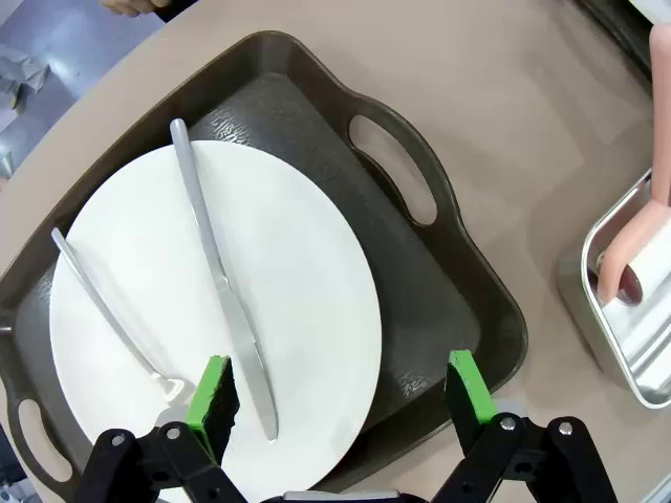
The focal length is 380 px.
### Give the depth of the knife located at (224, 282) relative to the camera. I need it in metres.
The knife located at (224, 282) sits about 0.23m away.

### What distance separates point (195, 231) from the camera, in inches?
About 9in.

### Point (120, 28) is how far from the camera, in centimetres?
Around 135cm.

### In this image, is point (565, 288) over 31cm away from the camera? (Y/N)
N

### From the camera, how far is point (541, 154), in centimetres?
24cm.

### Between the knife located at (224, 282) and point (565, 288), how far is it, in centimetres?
About 22cm apart.

